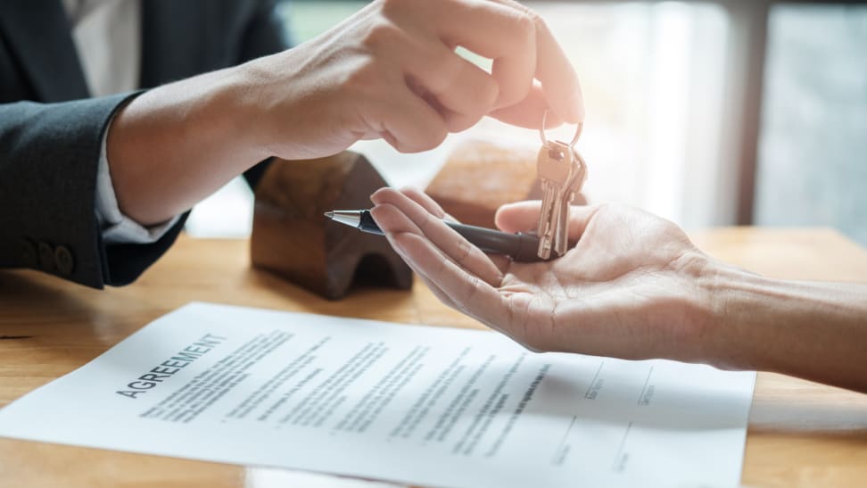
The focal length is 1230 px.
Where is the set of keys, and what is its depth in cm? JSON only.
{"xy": [557, 191], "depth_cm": 65.4}
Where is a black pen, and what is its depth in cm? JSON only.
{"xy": [471, 233], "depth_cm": 66.0}
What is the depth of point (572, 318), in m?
0.577
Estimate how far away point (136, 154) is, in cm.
69.1
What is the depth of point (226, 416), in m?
0.545
